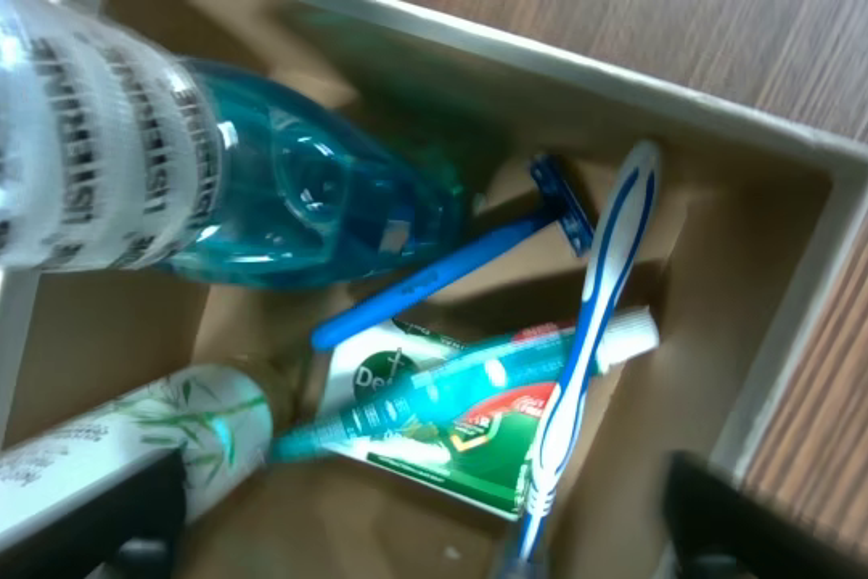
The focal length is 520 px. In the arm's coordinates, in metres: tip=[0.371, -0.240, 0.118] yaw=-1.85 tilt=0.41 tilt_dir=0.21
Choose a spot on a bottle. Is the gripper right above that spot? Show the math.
Bottle: at (114, 155)
Spot straight below the gripper: (479, 361)
Offset right in the image ≈ -0.027 m
Offset up in the image ≈ 0.051 m
Image right, in the arm's axes = (cos(yaw), sin(yaw)) = (cos(-1.85), sin(-1.85)) = (-0.276, -0.961)
Image up, in the arm's axes = (-sin(yaw), cos(yaw)) = (0.961, -0.276)
Move = offset right × image right + offset up × image up = -0.027 × (-0.276, -0.961) + 0.051 × (0.961, -0.276) = (0.056, 0.012) m
Target = tip + move = (0.371, -0.240) + (0.056, 0.012) = (0.427, -0.228) m
Length of the move = √(0.056² + 0.012²) = 0.057 m
Lined up (within 0.02 m)? 0.057 ≥ 0.02, so no
